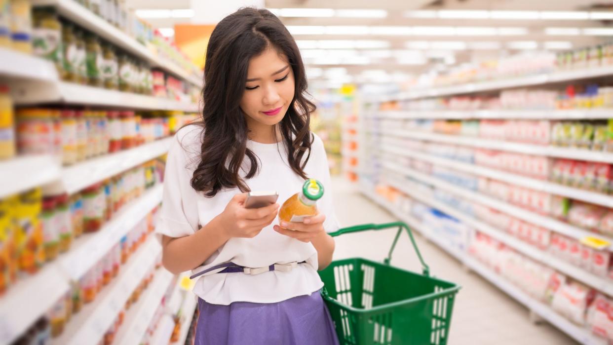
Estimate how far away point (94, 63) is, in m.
1.56
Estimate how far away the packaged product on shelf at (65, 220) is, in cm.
118.8
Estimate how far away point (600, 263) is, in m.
3.17
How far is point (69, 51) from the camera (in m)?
1.34
